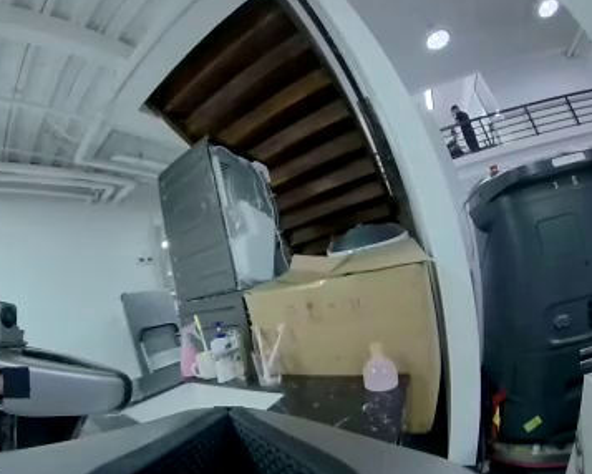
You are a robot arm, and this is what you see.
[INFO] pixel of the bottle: x=378, y=375
